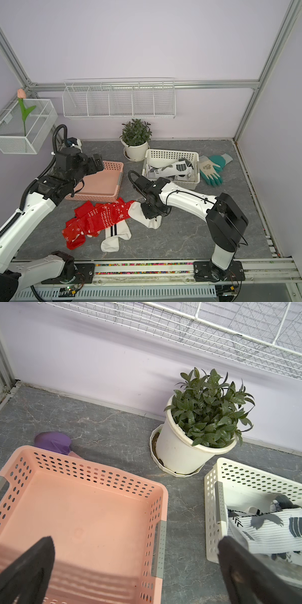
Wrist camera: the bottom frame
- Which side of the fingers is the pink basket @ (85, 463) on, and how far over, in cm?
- left by 9.4 cm
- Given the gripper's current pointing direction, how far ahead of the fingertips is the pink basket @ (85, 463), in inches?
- approximately 8.9 in
